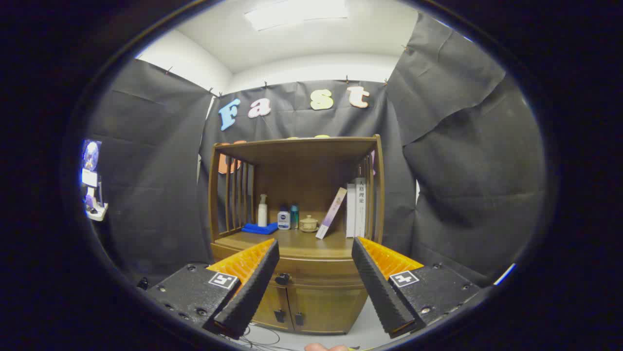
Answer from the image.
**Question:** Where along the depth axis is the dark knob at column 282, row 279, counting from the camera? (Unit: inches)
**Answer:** 13.1

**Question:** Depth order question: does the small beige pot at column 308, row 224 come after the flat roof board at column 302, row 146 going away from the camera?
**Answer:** Yes.

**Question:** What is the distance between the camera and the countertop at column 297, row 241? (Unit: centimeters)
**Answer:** 53.3

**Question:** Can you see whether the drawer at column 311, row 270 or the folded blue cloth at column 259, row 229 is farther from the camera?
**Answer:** folded blue cloth

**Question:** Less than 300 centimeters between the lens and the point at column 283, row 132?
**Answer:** Yes.

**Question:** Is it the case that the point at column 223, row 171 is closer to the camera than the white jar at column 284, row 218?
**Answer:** No.

